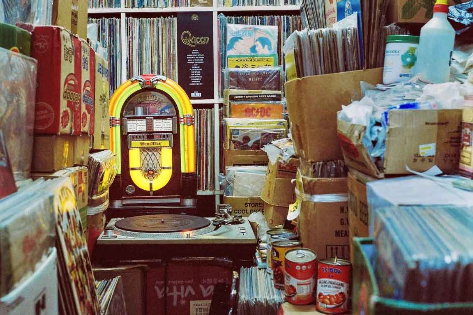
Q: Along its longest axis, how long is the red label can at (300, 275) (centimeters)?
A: 12.9 centimeters
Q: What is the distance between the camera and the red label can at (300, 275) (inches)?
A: 62.9 inches
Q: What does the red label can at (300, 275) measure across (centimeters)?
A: 7.2 centimeters
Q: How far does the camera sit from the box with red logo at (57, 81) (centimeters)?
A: 158.2 centimeters
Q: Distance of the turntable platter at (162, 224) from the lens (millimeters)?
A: 2157 millimeters
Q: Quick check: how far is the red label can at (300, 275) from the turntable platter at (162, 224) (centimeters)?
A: 68.0 centimeters
